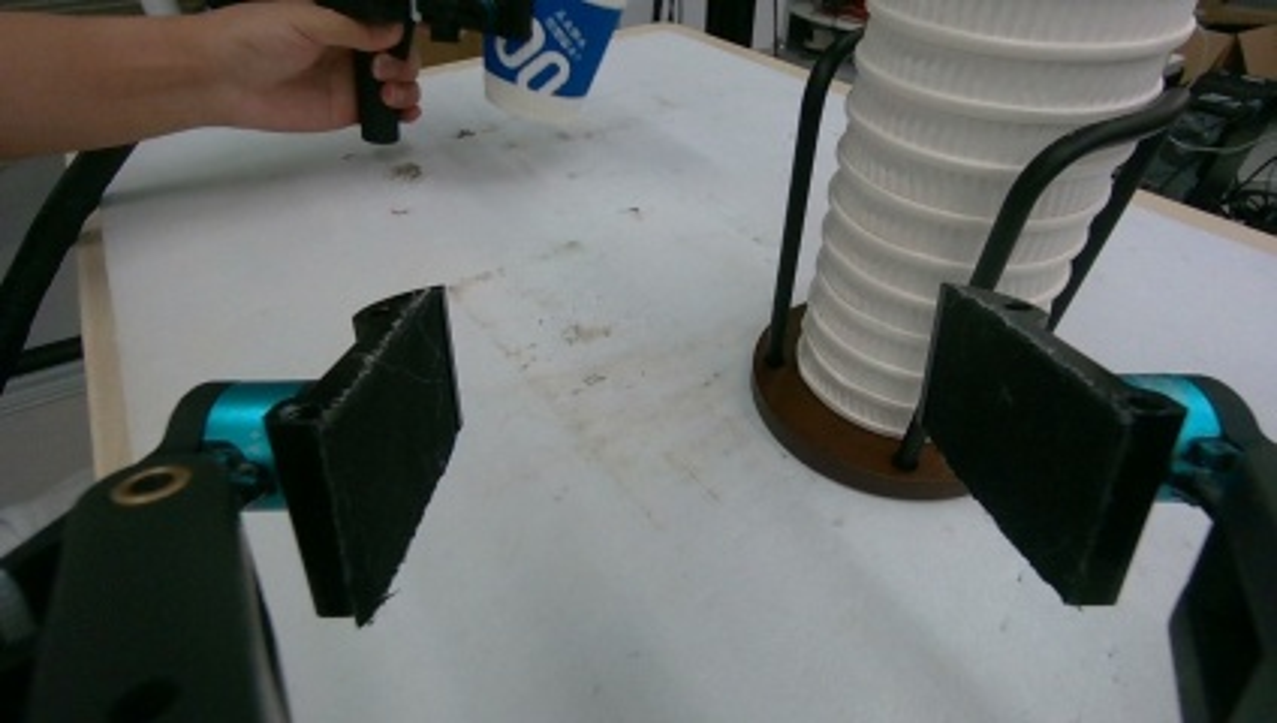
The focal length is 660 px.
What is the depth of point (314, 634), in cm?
18.9
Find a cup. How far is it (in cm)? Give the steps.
Pixel: (537, 67)
Opposite edges: (486, 61), (600, 61)
Size in the image = 600 - 486 = 114 px
True size ≈ 6.3 cm
Depth = focal length * true size / size in the image = 660 * 6.3 / 114 = 36.5 cm
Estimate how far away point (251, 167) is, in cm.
42.7
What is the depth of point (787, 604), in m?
0.195
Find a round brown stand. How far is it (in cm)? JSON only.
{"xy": [847, 453], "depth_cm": 22.5}
